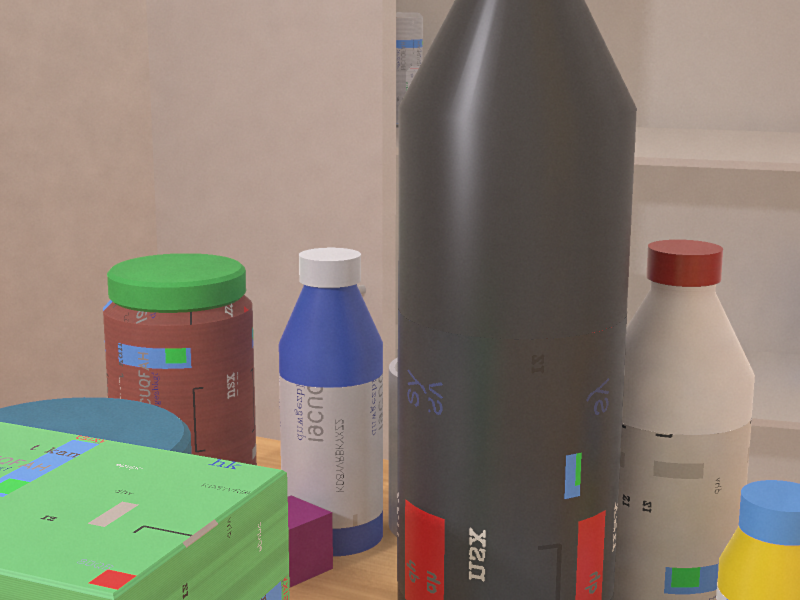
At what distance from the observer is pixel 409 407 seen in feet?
1.62

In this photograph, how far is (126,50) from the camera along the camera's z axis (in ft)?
9.49

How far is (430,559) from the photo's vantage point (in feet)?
1.63

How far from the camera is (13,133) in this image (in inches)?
110.62

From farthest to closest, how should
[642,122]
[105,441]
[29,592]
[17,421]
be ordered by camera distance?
[642,122], [17,421], [105,441], [29,592]

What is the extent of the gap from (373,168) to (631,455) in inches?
24.78

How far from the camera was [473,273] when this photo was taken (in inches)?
18.11

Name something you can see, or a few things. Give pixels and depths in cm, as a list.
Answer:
- bottle [681,430]: 51.8 cm

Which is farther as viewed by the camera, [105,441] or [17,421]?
[17,421]

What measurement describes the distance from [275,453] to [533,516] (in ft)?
1.06

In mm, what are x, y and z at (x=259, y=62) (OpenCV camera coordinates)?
(-135, -227, 1250)

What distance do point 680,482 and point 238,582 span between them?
0.29 meters

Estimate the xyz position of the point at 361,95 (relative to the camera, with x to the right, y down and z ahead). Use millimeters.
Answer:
(-33, -176, 1121)

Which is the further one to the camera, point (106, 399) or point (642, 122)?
point (642, 122)

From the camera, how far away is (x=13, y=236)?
285.8 centimetres

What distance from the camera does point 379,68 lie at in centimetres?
109.4

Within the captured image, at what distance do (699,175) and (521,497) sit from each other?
3.830 feet

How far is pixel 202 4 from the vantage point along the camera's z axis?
1.32m
